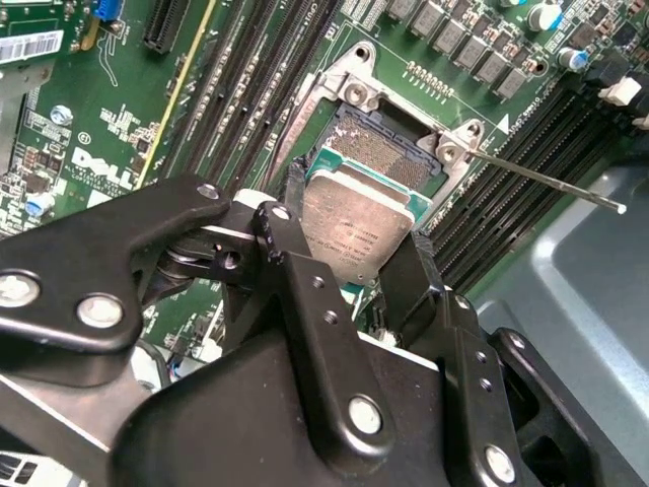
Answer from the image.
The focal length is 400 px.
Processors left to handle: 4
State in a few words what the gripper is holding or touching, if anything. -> a computer processor
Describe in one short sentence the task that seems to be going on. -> A robot gripper is placing a processor into, or removing it from, a motherboard socket.
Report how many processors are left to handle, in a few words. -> 4 processors
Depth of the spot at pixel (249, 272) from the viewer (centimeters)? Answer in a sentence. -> The z-distance from the camera to the spot at pixel (249, 272) is 10.8 centimeters.
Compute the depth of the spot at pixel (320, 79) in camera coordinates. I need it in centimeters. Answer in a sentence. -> Judging by eye, the spot at pixel (320, 79) is 15.3 centimeters from the camera.
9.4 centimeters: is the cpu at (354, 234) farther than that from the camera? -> yep
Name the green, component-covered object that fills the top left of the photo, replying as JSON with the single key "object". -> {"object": "circuit board"}
